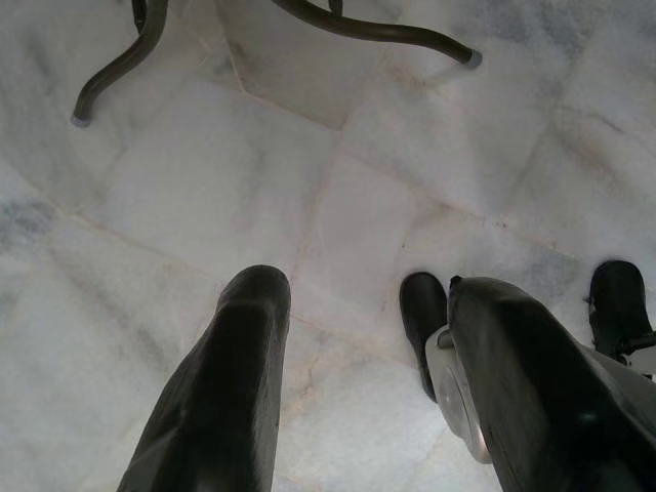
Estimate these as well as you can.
### Could you estimate how far the spot at pixel (586, 248) is from the camera in cm? Just the number.
63.0

### Estimate the distance between the camera and the spot at pixel (386, 317). Report lengths in cm. Just the number.
65.1

### How much distance separates the camera from the spot at pixel (121, 280) in cm? Just the number.
68.6

